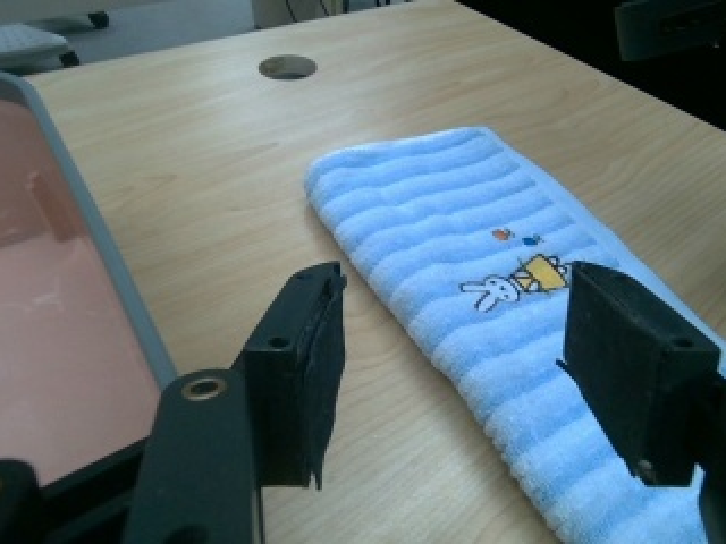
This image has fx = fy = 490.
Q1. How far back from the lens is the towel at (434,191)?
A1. about 285 mm

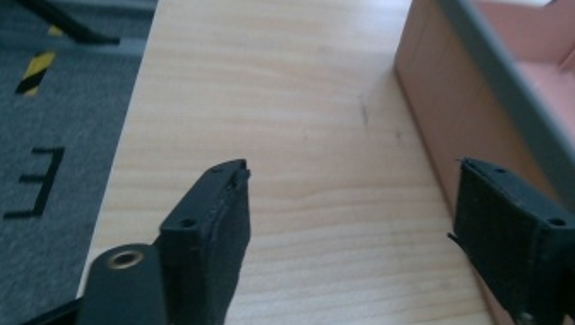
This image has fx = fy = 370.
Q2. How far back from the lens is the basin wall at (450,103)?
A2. about 203 mm

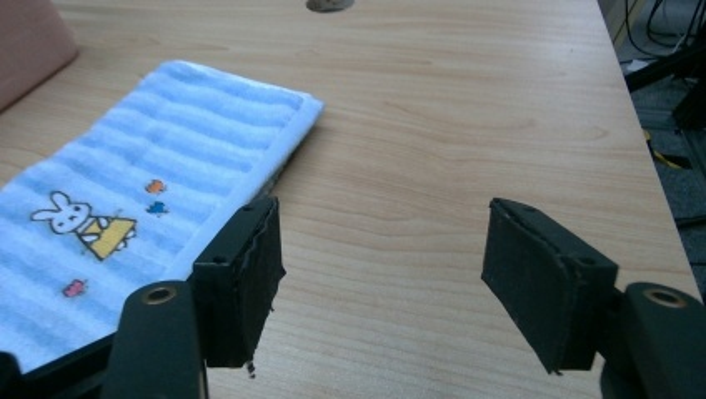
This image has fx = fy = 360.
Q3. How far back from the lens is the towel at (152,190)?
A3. about 190 mm

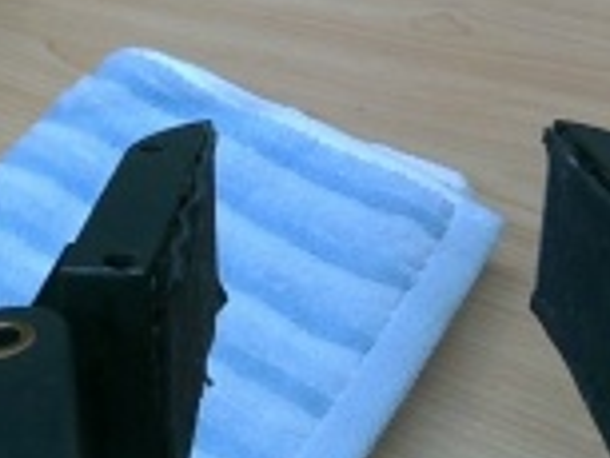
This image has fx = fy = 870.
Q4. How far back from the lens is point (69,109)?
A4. about 253 mm

